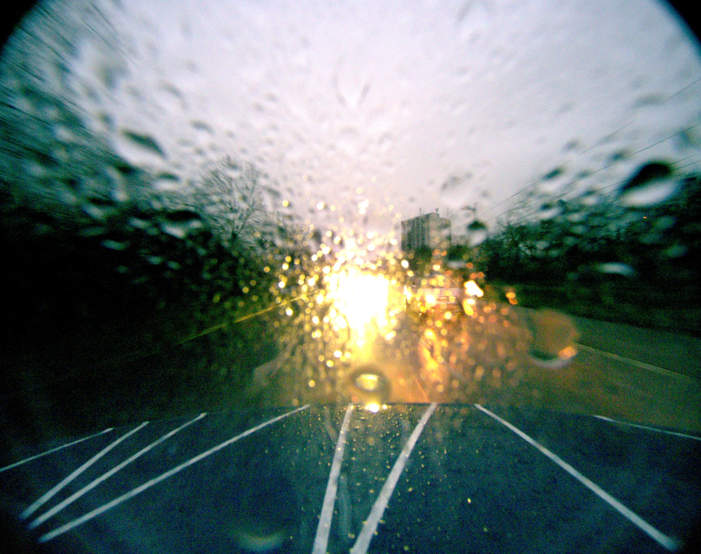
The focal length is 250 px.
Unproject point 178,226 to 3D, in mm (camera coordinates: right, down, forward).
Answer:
(-10331, -3138, 14647)

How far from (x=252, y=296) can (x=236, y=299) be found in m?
2.28

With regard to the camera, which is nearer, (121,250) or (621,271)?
(121,250)

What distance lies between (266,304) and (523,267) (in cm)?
5547

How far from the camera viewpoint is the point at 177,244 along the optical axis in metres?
14.7

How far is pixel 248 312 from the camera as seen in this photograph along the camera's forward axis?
37.7ft

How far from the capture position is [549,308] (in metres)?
10.0

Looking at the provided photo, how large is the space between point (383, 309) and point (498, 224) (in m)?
29.4

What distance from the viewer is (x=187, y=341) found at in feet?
21.6

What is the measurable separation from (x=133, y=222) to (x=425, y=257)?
90.5 feet

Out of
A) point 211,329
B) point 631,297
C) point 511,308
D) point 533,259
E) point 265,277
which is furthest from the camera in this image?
point 533,259

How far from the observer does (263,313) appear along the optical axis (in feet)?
39.6

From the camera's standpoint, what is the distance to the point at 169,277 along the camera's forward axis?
42.8ft

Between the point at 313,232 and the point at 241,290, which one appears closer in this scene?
the point at 241,290

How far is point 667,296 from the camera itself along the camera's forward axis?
14.4m

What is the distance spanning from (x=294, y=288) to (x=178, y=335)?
23153mm

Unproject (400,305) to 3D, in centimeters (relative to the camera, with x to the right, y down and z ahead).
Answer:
(256, 136, 1299)

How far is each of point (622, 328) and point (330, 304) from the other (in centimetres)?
1196

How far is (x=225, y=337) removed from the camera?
7356mm

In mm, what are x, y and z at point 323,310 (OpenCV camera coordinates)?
(-1494, 1572, 12700)

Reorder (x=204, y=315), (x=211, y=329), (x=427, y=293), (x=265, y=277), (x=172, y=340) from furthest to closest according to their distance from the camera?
(x=265, y=277), (x=204, y=315), (x=427, y=293), (x=211, y=329), (x=172, y=340)

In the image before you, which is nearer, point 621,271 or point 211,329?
point 211,329

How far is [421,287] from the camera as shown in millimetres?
9720
